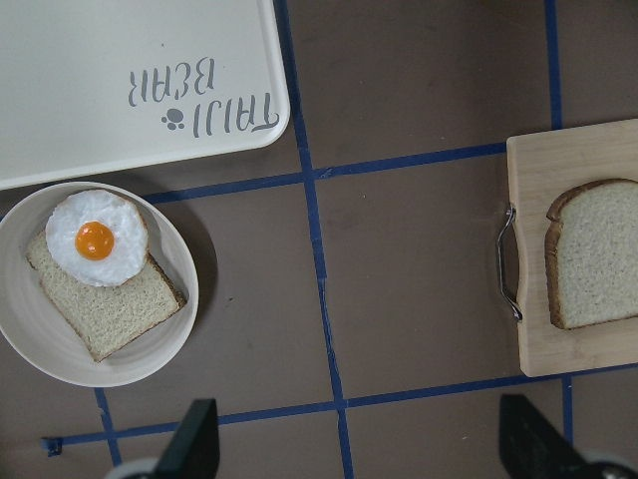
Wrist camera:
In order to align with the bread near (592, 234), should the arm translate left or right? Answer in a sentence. To reach the bread near (592, 234), the hand has to go right.
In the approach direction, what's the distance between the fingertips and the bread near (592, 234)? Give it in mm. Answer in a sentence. To be level with the bread near (592, 234), the gripper must still advance 272 millimetres.
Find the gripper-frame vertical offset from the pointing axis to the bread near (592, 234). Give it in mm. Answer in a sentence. The up/down move of the end effector in its own frame that lines it up with the bread near (592, 234) is 33 millimetres up.
